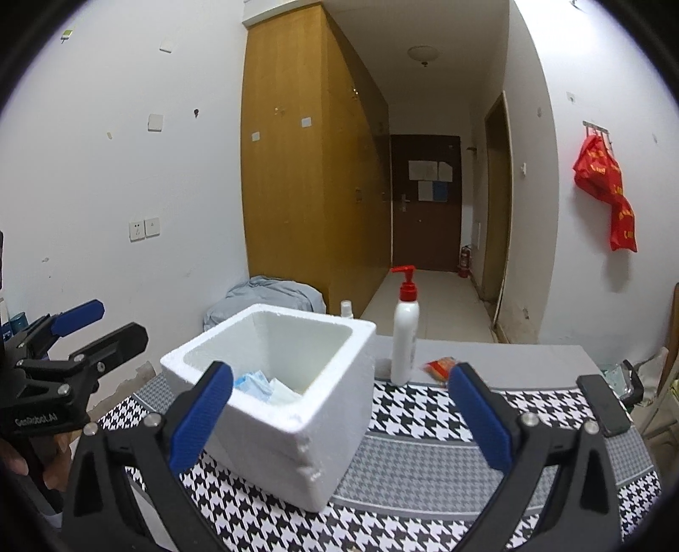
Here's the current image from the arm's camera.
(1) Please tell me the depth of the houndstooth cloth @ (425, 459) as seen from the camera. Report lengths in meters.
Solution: 0.266m
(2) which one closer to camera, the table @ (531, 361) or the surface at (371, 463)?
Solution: the surface at (371, 463)
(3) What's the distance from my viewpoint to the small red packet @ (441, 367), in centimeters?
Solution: 41.8cm
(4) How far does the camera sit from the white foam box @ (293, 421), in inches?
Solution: 6.2in
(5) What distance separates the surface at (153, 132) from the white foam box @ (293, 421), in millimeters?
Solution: 1371mm
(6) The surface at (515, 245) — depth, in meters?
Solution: 1.568m
